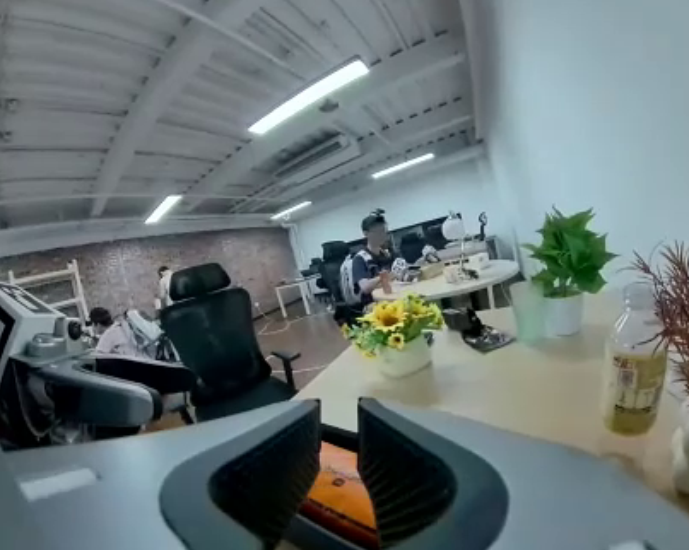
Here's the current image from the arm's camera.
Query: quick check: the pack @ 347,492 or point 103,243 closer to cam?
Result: pack @ 347,492
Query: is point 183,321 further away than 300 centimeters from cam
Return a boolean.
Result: False
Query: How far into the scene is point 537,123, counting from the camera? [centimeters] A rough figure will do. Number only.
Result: 132
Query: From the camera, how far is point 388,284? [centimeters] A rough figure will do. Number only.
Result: 158
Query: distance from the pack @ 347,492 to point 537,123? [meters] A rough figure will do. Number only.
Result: 2.07
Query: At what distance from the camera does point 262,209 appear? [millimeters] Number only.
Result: 5148
